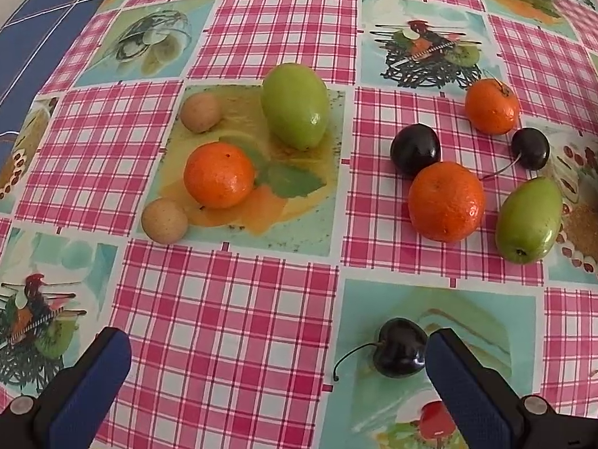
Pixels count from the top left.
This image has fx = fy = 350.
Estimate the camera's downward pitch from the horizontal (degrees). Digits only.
68
